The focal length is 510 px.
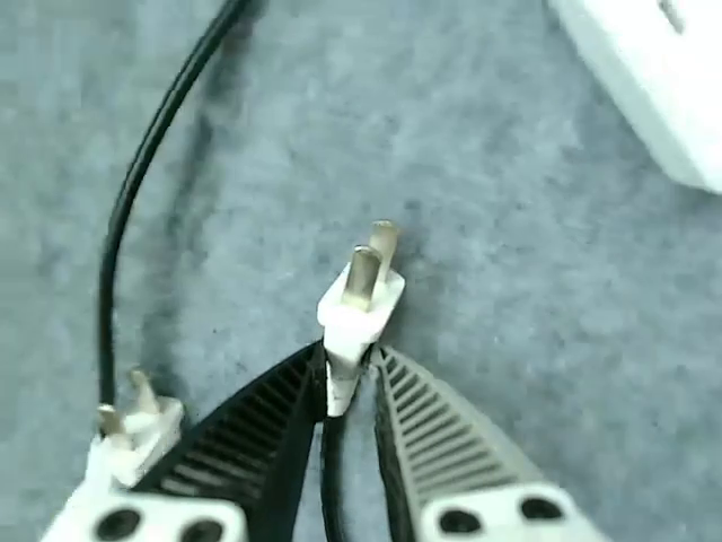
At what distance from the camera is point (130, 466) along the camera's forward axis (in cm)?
12.3

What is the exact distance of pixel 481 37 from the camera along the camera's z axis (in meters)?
0.090

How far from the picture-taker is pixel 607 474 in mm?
122

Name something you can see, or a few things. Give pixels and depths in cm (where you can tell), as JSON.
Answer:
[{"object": "outlet socket", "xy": [660, 85]}, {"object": "two-prong plug", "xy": [361, 303], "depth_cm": 10.6}]

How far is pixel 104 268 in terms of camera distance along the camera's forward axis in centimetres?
11.0

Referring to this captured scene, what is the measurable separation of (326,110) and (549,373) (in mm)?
74

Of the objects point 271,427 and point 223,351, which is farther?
point 223,351

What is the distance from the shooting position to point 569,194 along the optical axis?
0.099 meters

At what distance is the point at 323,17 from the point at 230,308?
6.4 cm

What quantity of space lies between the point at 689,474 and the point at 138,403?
0.135 metres

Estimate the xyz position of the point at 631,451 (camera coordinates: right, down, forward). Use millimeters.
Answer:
(63, 42, 119)

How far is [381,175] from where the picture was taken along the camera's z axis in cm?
10.1

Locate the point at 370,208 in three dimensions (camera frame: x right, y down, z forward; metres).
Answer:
(0.002, -0.013, 0.104)

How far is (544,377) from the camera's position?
0.376ft

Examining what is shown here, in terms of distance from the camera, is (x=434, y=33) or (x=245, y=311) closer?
(x=434, y=33)

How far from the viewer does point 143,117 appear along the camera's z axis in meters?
0.101

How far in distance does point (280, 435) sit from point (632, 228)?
7.8cm
